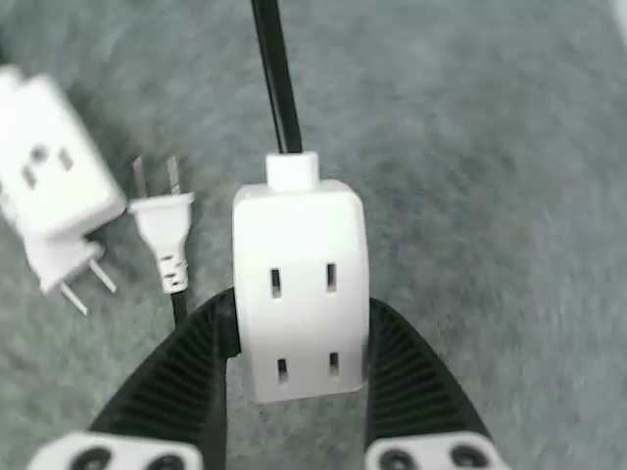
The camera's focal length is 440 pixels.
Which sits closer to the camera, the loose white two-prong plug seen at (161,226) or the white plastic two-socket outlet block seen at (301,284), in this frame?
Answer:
The white plastic two-socket outlet block
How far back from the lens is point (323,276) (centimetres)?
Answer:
Roughly 10.9 cm
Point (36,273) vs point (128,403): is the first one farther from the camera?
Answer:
Yes
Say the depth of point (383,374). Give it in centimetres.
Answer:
Roughly 9.8 cm
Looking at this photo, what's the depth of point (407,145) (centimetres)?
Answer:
Roughly 21.0 cm
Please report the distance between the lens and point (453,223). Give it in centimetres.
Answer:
Roughly 22.5 cm
